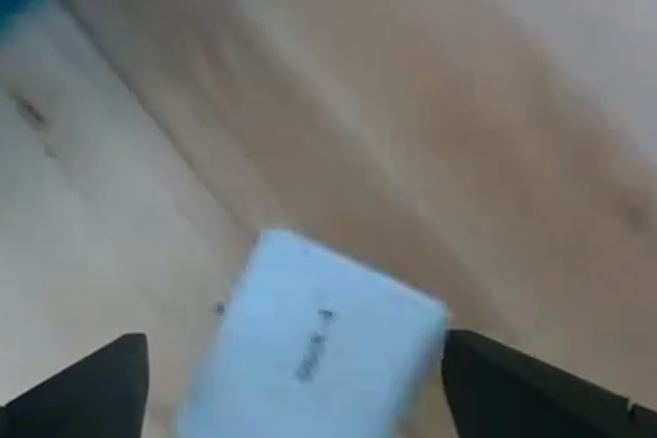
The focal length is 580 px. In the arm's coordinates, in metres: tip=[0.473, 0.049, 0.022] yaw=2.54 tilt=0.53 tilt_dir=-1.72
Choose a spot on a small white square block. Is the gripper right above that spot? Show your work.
Small white square block: pixel (311, 368)
Going straight down, the gripper lands at: (303, 357)
Offset right in the image ≈ 0.004 m
Offset up in the image ≈ 0.000 m
Image right, in the arm's axes = (cos(yaw), sin(yaw)) = (cos(2.54), sin(2.54)) = (-0.824, 0.566)
Image up, in the arm's axes = (-sin(yaw), cos(yaw)) = (-0.566, -0.824)
Move = offset right × image right + offset up × image up = 0.004 × (-0.824, 0.566) + 0.000 × (-0.566, -0.824) = (-0.003, 0.002) m
Target = tip + move = (0.473, 0.049) + (-0.003, 0.002) = (0.470, 0.051) m
Length of the move = √((-0.003)² + 0.002²) = 0.004 m
Lined up (within 0.02 m)? 0.004 < 0.02, so yes
